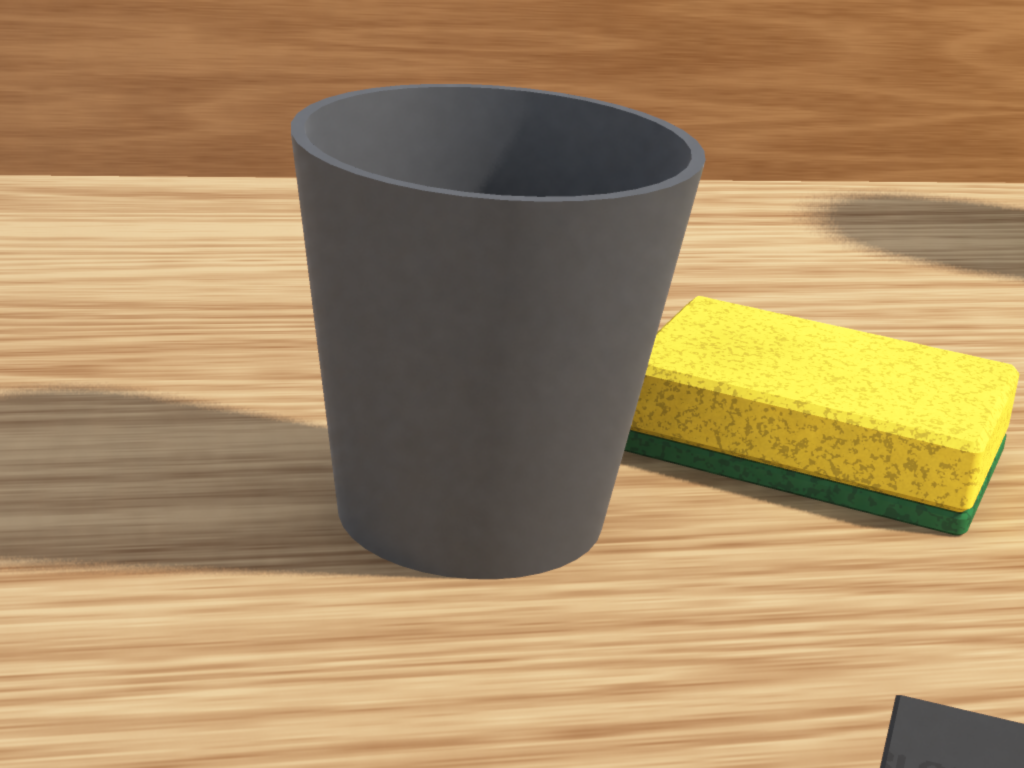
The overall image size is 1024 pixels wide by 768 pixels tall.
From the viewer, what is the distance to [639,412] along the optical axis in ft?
1.490

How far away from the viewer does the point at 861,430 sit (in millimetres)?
431

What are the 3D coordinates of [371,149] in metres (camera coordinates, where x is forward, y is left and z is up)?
(0.415, 0.033, 0.056)

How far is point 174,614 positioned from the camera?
0.371 meters

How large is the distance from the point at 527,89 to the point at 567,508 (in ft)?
0.346

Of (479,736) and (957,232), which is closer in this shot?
(479,736)

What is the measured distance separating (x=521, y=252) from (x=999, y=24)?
2.336ft

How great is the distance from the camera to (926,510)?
43.1cm

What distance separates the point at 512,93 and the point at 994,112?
2.133 feet

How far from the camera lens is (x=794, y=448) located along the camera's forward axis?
1.443 ft

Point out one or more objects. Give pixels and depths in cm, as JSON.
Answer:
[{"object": "sponge", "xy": [825, 412], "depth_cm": 43.4}]

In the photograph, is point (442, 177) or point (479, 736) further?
point (442, 177)

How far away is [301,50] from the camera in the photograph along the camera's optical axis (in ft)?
2.966

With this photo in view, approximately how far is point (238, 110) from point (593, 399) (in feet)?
1.882

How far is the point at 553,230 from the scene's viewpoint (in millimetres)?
349

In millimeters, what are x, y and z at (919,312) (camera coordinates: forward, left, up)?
(575, -134, 23)

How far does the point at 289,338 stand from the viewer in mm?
514

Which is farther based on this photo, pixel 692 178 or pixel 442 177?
pixel 442 177
